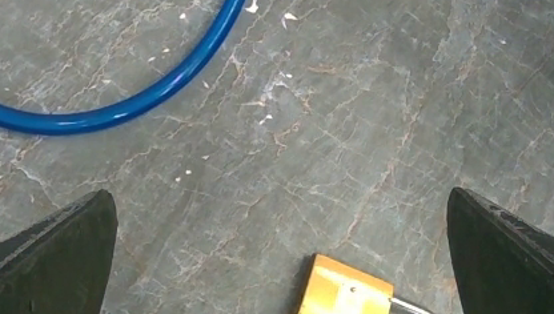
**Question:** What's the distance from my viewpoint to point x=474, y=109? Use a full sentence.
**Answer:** In camera coordinates, point x=474, y=109 has a depth of 39.2 centimetres.

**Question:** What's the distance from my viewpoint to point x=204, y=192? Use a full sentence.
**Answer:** In camera coordinates, point x=204, y=192 has a depth of 33.6 centimetres.

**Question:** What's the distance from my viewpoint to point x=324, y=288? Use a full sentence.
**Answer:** In camera coordinates, point x=324, y=288 has a depth of 32.0 centimetres.

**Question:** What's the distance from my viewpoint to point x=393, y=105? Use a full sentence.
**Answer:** In camera coordinates, point x=393, y=105 has a depth of 37.9 centimetres.

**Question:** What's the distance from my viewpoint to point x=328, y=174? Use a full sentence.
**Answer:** In camera coordinates, point x=328, y=174 has a depth of 35.6 centimetres.

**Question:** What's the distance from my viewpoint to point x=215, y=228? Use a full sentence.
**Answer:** In camera coordinates, point x=215, y=228 has a depth of 33.2 centimetres.

